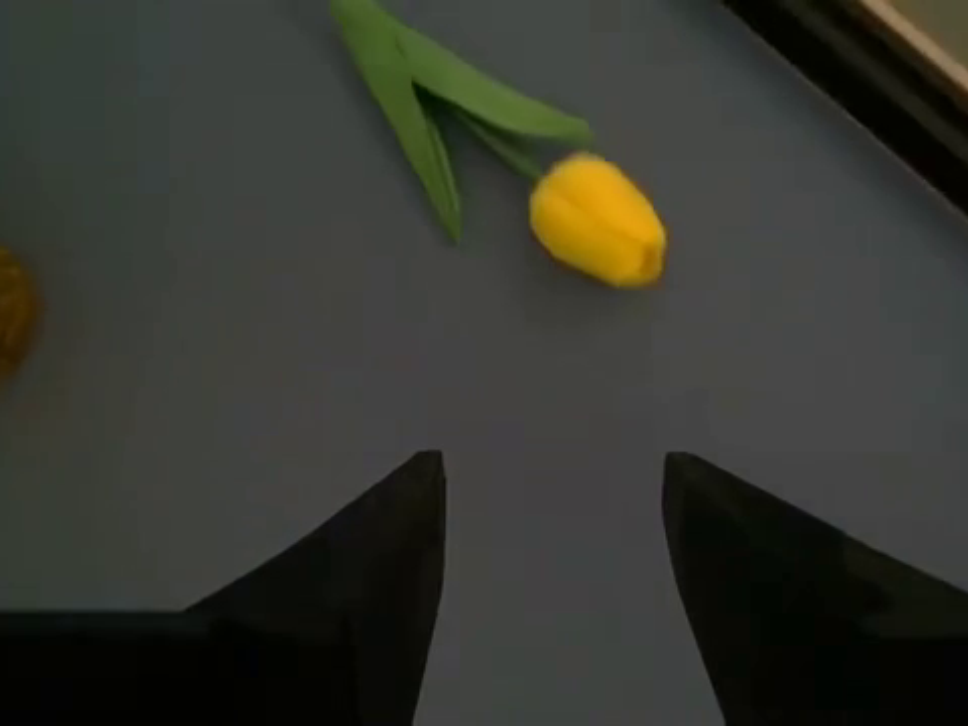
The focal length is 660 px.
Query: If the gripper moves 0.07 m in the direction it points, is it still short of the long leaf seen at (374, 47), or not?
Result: Yes.
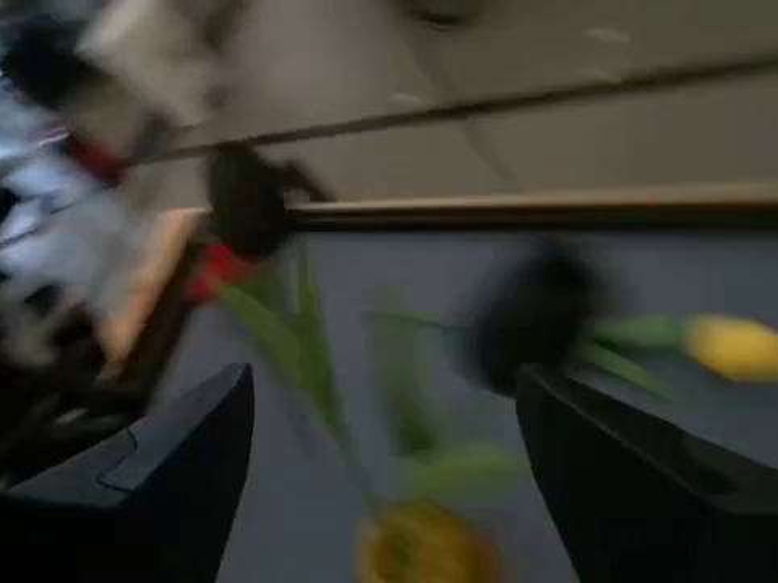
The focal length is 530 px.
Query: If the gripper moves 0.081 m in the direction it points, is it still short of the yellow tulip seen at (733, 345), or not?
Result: Yes.
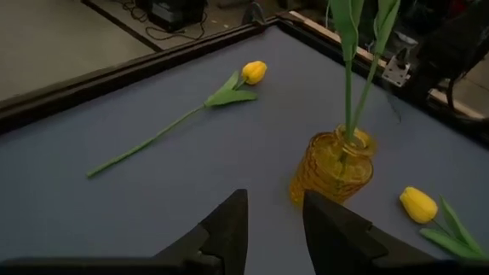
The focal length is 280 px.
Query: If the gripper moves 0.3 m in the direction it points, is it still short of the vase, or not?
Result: No.
